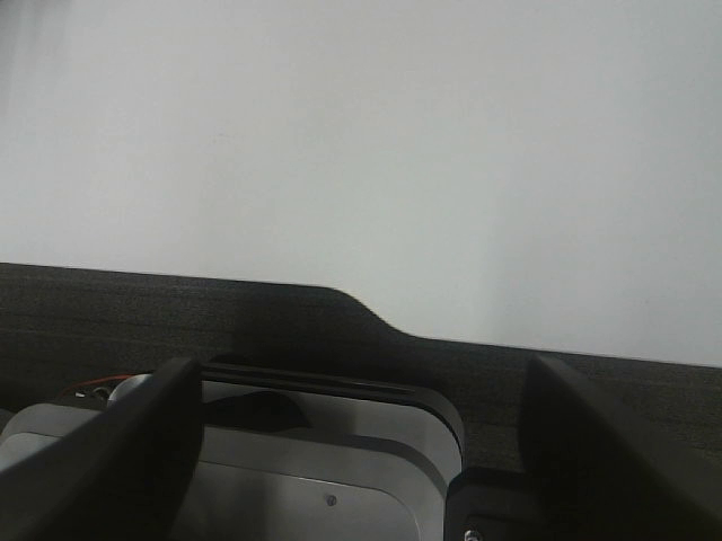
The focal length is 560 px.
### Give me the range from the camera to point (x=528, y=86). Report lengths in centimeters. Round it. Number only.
31

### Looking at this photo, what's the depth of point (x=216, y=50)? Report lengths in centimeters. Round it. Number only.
36

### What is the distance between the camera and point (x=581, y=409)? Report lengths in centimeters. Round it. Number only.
9

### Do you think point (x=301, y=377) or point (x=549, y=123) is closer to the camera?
point (x=549, y=123)

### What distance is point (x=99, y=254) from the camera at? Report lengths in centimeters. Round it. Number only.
37

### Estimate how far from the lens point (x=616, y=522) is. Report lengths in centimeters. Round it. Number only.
8

